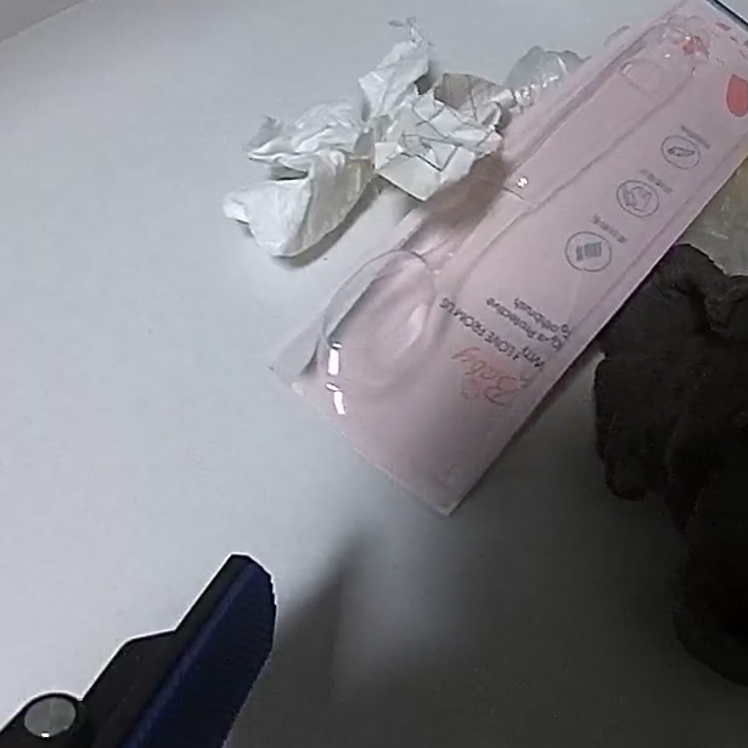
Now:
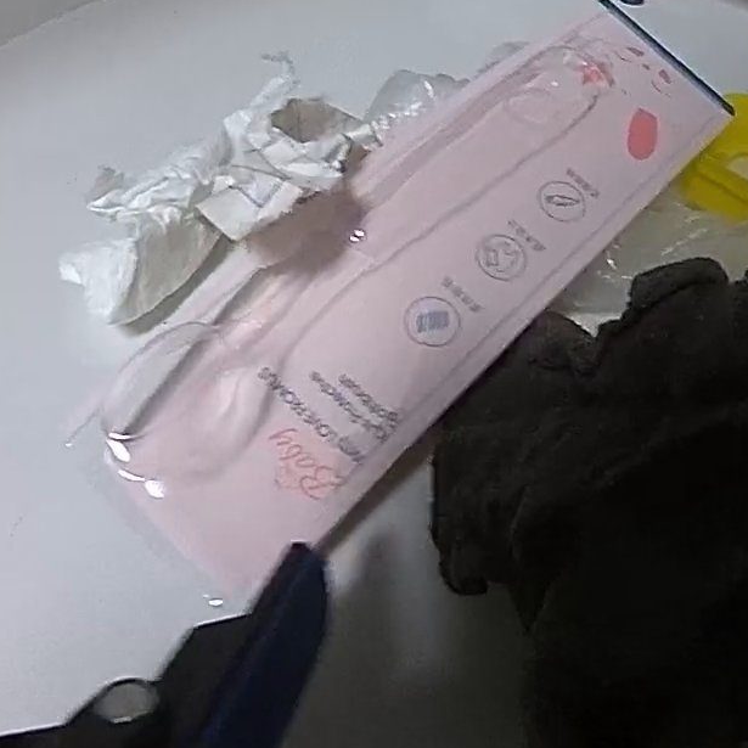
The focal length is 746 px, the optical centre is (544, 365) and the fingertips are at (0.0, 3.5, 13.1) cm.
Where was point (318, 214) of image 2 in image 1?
[480, 169]
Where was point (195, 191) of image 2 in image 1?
[358, 138]
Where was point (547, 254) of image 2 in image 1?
[674, 195]
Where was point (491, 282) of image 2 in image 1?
[632, 219]
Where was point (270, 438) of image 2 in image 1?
[454, 357]
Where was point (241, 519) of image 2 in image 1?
[431, 427]
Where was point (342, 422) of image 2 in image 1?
[519, 337]
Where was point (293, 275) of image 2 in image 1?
[460, 217]
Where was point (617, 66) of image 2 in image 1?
[710, 39]
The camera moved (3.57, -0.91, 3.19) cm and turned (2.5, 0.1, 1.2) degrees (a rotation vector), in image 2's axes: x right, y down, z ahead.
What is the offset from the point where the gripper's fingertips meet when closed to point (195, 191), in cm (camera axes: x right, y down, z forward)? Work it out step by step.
Same point in image 1: (358, 138)
Lens distortion: too large to triangulate
Estimated depth ~ 17.3 cm
Right of the camera ~ -9.0 cm
Down from the camera ~ -4.5 cm
Offset = (right, down, depth) - fingertips = (-9.0, -4.5, 17.3) - (0.0, 3.5, 13.1) = (-9.0, -8.0, 4.2) cm
Is that point where the fingertips would close? no
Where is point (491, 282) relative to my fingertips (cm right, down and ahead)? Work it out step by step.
Same point in image 1: (632, 219)
Lens distortion: small
Corrected for the turn = (632, 219) rotated by (-2.5, -0.1, -1.2) degrees = (627, 251)
Shift in x = 627 - 491 = 136 px
Pixels from centre = 627 - 544 = 83 px
Depth = (focal length * move right - pixels from centre * move ahead) / shift = (746 * 3.57 - 83 * 3.19) / 136 = (2663.22 - 264.77) / 136 = 2398.45 / 136 = 17.6 cm
Right of the camera = (x - centre x) * depth / focal length = (491 - 544) * 17.6 / 746 = -1.3 cm
Down from the camera = (y - centre y) * depth / focal length = (282 - 365) * 17.6 / 746 = -2.0 cm
Offset = (right, down, depth) - fingertips = (-1.3, -2.0, 17.6) - (0.0, 3.5, 13.1) = (-1.3, -5.5, 4.5) cm
Is that point where the fingertips would close? no
